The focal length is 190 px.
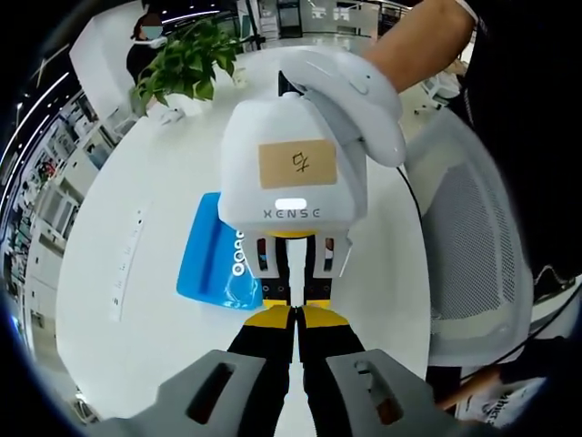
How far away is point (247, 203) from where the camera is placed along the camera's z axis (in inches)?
2.52

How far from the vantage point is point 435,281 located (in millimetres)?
265

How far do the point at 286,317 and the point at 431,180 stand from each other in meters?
0.42

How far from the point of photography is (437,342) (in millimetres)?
189

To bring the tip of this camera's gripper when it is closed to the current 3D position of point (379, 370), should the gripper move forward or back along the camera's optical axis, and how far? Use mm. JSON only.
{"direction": "back", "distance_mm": 72}

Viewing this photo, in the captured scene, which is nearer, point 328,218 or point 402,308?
point 328,218

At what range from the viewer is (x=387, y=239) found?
0.29 metres

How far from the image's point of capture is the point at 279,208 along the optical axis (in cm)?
6.3

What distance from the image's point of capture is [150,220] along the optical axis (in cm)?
34.4

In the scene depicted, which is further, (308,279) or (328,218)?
(308,279)

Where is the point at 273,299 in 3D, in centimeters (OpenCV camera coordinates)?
(-1.9, 6.8, 15.3)

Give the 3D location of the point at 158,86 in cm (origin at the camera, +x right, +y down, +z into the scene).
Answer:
(-42.5, -41.1, 37.4)

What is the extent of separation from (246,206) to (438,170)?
0.43 m

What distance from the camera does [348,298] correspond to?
0.25 meters

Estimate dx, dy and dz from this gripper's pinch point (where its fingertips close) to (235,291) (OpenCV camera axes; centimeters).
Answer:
(-9.2, 4.9, 14.6)

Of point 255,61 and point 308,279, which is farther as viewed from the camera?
point 255,61

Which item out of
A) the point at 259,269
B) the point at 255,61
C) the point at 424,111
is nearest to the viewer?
the point at 259,269

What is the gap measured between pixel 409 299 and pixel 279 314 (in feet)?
0.78

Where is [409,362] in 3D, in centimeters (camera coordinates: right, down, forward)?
(16.8, 21.1, 18.6)

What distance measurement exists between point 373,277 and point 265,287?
0.18 meters

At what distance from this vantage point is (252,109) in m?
0.07

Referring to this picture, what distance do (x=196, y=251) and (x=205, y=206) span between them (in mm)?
76

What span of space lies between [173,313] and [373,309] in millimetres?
317

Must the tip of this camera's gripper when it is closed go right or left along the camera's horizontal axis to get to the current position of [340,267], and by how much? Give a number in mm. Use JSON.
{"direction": "right", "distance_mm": 32}

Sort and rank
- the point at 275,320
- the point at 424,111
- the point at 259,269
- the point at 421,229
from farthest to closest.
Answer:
1. the point at 424,111
2. the point at 421,229
3. the point at 259,269
4. the point at 275,320

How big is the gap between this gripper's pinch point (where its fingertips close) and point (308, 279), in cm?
3.6

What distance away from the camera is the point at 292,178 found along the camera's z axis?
6.1cm
